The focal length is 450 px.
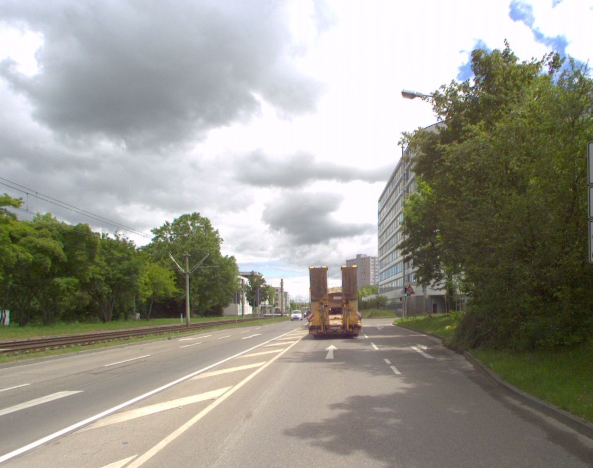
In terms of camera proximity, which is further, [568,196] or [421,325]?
[421,325]

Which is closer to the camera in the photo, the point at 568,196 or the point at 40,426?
the point at 40,426

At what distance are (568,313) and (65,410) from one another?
10.7m

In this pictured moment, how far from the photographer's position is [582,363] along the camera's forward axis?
27.3 feet

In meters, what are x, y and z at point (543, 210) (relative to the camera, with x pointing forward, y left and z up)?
(10.08, -5.67, 0.53)

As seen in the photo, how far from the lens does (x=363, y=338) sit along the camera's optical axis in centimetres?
1990

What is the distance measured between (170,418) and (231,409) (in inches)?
34.4

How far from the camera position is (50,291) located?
34620mm

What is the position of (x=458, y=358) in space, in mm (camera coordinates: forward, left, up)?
(12039, -4608, -3456)

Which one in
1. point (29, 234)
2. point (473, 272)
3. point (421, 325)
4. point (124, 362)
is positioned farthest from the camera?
point (29, 234)

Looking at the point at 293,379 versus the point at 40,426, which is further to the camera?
the point at 293,379

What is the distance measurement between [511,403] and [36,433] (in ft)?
22.0

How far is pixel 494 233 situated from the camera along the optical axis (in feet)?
34.5

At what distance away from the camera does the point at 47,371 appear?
11842 mm

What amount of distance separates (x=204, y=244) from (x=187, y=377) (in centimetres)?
6508

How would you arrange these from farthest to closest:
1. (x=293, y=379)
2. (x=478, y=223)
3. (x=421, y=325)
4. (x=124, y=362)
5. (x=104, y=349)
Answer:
(x=421, y=325)
(x=104, y=349)
(x=124, y=362)
(x=478, y=223)
(x=293, y=379)

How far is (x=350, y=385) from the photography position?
8.34 m

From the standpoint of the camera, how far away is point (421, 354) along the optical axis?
13271 millimetres

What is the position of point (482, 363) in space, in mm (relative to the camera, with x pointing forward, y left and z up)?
(10126, -4494, -3043)

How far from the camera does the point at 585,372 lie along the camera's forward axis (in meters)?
7.79

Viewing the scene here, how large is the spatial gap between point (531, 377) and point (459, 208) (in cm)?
502

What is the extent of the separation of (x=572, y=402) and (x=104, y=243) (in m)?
40.8

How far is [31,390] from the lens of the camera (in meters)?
8.89
